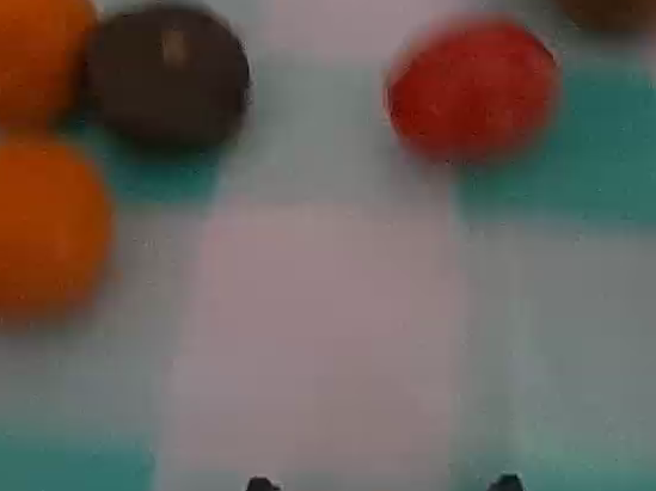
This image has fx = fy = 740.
Query: The small round red fruit near x=473, y=92 is fixed in place; which horizontal direction should the round orange fruit near x=16, y=232 be shifted to reach it?
Result: right
Query: Is the small round red fruit near x=473, y=92 narrow enough to fit between gripper fingers opened all the way to 90 millimeters?
Result: yes
Query: Tell me whether the round orange fruit near x=16, y=232 needs to go down or up in the image to reach the small round red fruit near x=473, y=92.
Result: up
